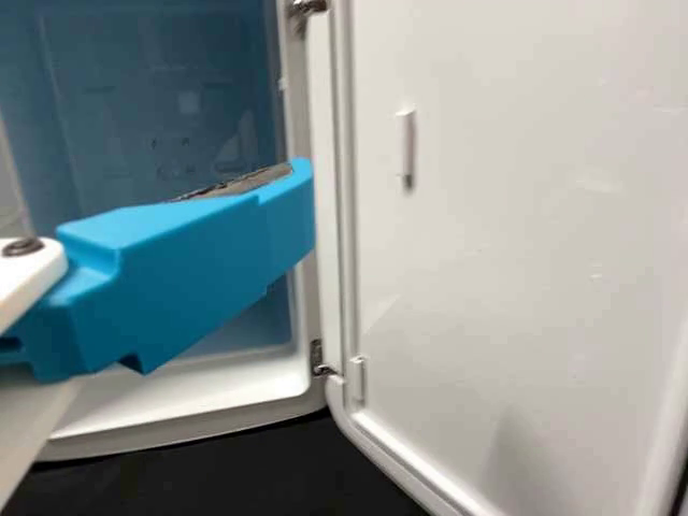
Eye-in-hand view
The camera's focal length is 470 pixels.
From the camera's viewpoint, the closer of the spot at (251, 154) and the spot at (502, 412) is the spot at (502, 412).
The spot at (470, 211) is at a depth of 23.6 centimeters.
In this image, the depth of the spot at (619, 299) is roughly 19.0 centimeters.
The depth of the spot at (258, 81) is 49.9 centimeters.
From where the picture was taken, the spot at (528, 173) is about 20.7 centimeters away.
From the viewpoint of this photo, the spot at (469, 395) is 26.9 centimeters away.
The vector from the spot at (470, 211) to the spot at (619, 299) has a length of 7.7 centimeters.
